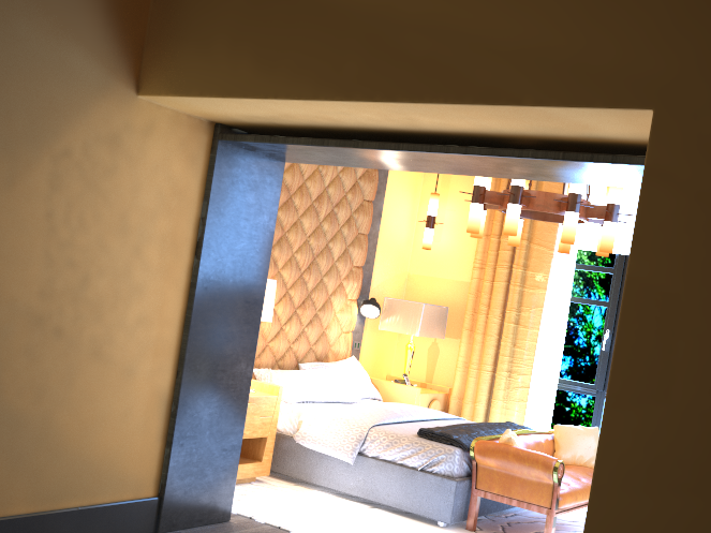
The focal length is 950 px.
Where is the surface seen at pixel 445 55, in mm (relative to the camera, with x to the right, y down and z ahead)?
(346, -809, 3702)

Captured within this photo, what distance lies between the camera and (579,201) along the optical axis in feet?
19.8

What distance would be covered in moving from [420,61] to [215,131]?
1642mm

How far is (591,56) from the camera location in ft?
11.1

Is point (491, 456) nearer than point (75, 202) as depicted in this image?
No

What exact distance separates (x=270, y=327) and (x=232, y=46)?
345 centimetres

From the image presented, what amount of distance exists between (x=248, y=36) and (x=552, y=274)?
15.4 ft

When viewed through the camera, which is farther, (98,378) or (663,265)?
(98,378)

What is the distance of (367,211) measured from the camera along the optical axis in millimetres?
8361

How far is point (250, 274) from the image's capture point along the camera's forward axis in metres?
5.38

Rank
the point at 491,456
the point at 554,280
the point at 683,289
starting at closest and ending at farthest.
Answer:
the point at 683,289
the point at 491,456
the point at 554,280

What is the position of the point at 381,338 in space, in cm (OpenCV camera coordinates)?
(24, 68, 899)

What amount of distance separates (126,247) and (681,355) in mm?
2711

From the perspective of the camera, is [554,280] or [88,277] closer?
[88,277]

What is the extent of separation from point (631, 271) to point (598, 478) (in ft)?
2.33

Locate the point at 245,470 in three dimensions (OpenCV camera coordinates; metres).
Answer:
(-0.75, 1.39, 6.41)

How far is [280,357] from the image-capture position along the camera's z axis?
7613 mm

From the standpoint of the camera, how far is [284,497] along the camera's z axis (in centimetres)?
627

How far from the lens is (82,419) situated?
4.53 metres

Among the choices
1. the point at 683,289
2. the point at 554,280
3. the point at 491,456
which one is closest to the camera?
the point at 683,289

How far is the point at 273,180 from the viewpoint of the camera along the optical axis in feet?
17.9

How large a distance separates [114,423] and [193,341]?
0.62 metres

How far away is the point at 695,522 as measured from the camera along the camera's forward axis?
3.00 metres
